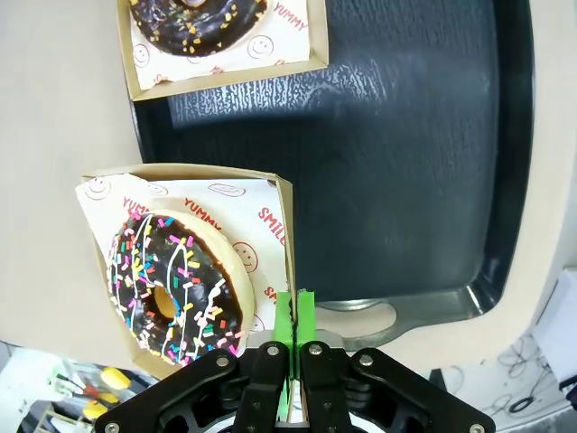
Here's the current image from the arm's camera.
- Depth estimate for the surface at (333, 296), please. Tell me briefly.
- 287 millimeters from the camera.
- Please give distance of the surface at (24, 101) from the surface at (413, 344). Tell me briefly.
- Close to 464 millimeters.
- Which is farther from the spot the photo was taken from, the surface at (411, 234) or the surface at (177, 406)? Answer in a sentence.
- The surface at (411, 234) sits farther back.
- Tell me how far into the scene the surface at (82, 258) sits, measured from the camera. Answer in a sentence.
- It's about 291 millimeters away.
